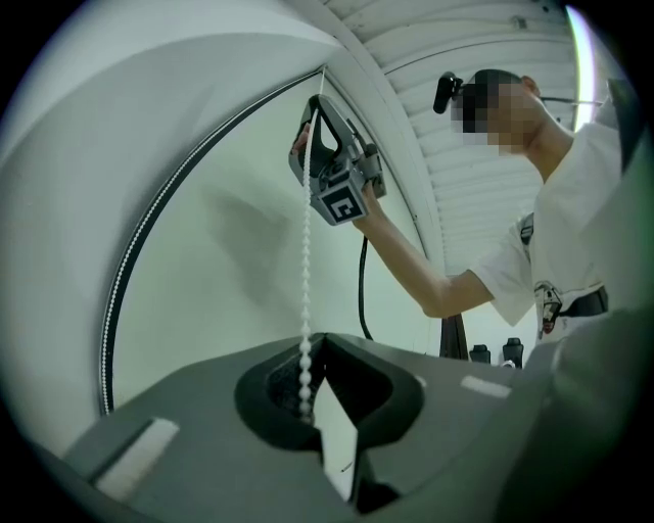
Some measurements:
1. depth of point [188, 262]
0.183 metres.
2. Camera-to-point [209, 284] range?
The camera is 0.204 metres from point [209, 284].
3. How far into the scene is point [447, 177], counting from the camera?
Estimated at 1.290 metres.
